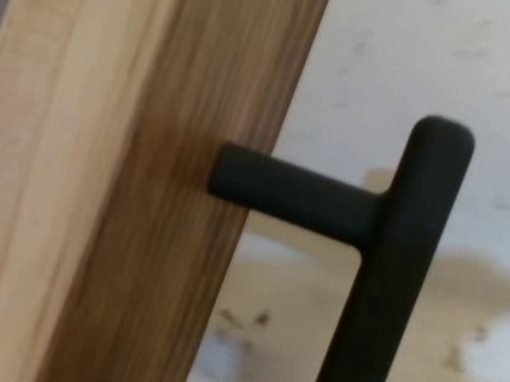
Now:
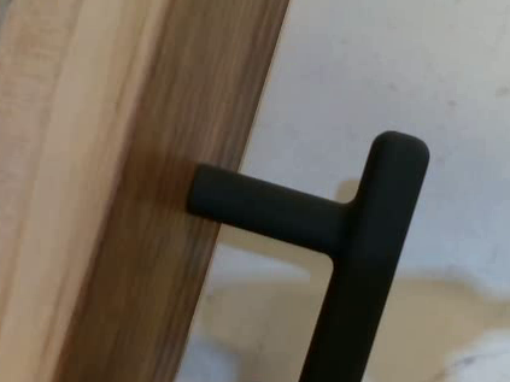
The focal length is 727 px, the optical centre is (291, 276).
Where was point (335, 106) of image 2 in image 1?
out of view
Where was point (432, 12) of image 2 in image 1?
out of view
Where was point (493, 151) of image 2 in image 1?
out of view
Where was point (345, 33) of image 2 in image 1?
out of view
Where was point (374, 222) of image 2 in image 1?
moved
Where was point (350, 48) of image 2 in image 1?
out of view
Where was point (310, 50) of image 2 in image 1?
out of view
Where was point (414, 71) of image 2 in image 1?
out of view
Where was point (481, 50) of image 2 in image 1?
out of view
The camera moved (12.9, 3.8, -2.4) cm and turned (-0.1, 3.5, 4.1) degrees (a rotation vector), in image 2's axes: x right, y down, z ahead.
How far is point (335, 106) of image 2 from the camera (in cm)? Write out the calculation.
In image 1: out of view, so can't triangulate
Estimated depth: about 25.2 cm
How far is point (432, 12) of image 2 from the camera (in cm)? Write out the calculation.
In image 1: out of view, so can't triangulate
Estimated depth: about 25.0 cm
